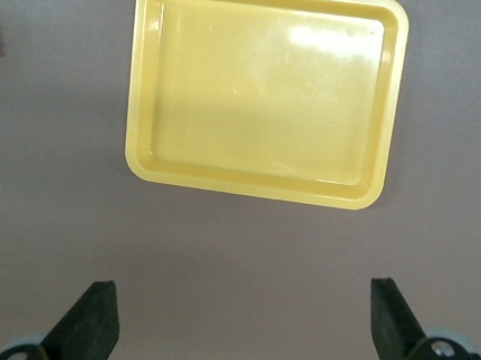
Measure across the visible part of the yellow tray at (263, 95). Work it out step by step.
Physical size ≈ 32.9 cm
Edge pixels: (131, 75), (395, 106)
Size in pixels = √((395 − 131)² + (106 − 75)²) = 266 px
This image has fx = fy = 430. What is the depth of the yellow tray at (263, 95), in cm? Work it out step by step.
Depth = focal length × physical size ÷ size in pixels = 430 × 32.9 ÷ 266 = 53.2 cm
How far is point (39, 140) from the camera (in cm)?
59.7
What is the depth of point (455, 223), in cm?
55.9
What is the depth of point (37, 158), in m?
0.60
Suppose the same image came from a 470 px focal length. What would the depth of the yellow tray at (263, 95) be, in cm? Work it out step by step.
Depth = focal length × physical size ÷ size in pixels = 470 × 32.9 ÷ 266 = 58.1 cm
